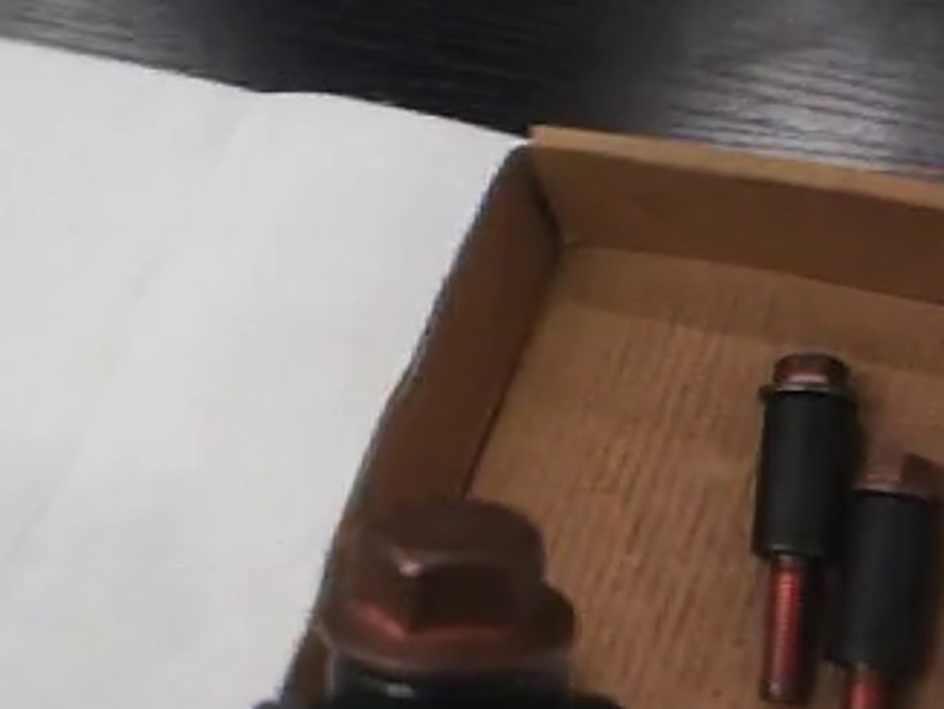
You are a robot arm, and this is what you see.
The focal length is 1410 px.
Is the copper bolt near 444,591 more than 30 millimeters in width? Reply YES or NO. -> NO
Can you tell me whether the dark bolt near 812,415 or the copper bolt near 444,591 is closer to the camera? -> The closer one is the copper bolt.
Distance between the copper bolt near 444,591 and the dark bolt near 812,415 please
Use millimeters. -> roughly 215 millimeters
